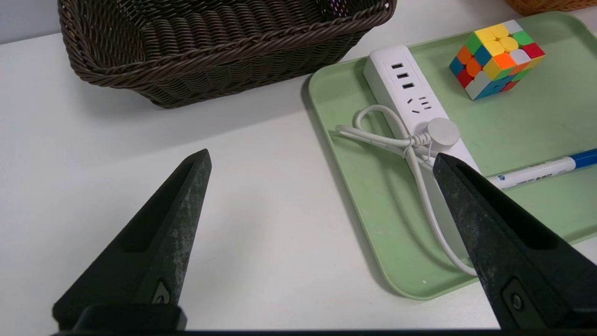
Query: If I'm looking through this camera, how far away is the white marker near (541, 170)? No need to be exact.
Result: 30 centimetres
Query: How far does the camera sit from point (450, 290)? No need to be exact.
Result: 26 centimetres
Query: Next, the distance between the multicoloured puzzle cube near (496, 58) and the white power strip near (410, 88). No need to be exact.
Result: 9 centimetres
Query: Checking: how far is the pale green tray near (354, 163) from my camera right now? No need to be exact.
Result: 32 centimetres
